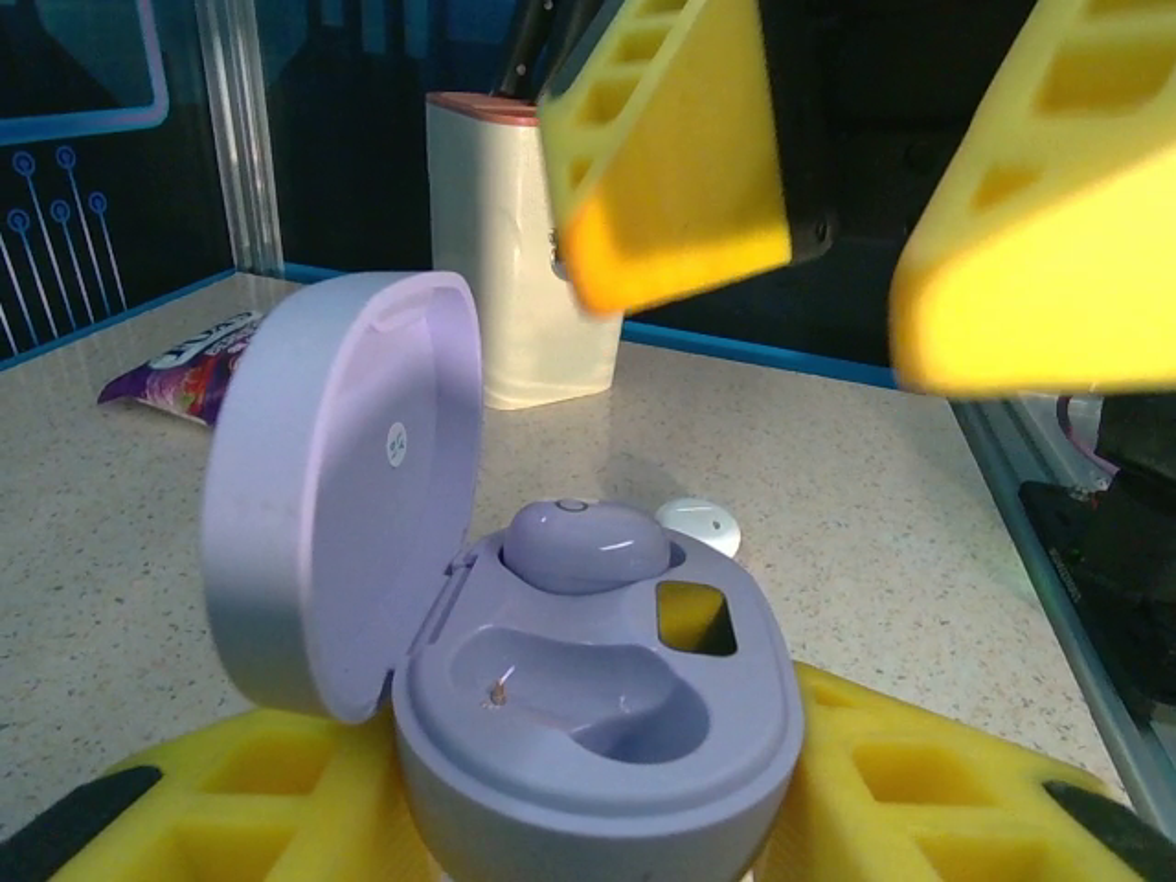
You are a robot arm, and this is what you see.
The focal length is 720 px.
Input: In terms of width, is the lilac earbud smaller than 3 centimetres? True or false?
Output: True.
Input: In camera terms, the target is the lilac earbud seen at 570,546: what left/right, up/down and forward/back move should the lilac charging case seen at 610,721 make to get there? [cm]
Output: Left: 0.4 centimetres, up: 1.5 centimetres and forward: 1.4 centimetres.
